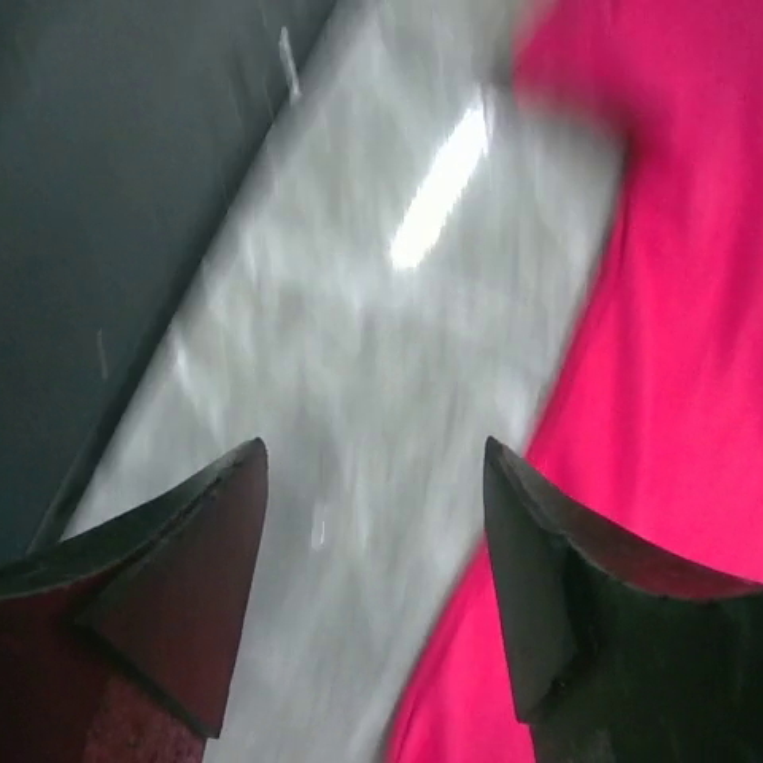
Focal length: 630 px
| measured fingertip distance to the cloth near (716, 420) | 0.164m |
